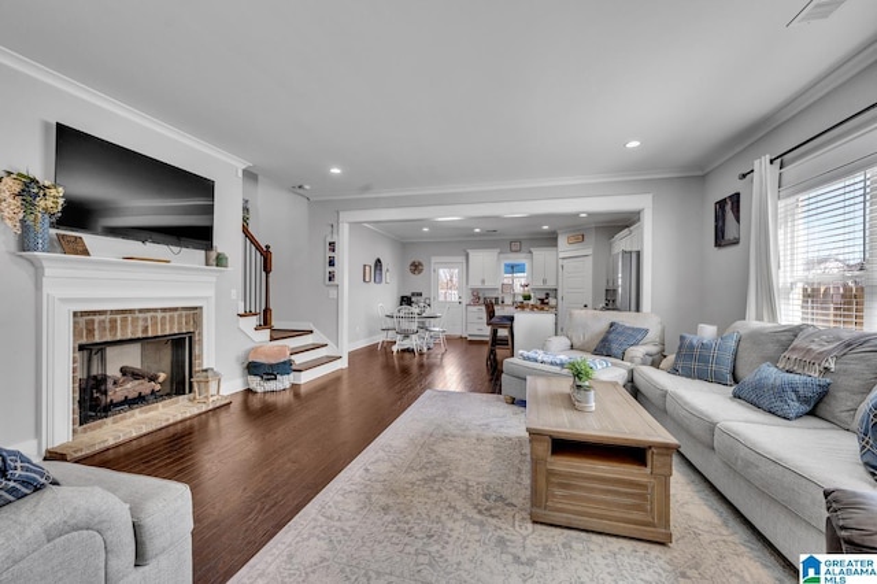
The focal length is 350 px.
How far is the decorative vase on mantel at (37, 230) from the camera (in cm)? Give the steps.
Opposite edges: (40, 213), (40, 252)
Real size ≈ 25.1 cm
Size in the image = 252 − 213 = 39 px
Distance = focal length × real size ÷ size in the image = 350 × 25.1 ÷ 39 = 225.3 cm
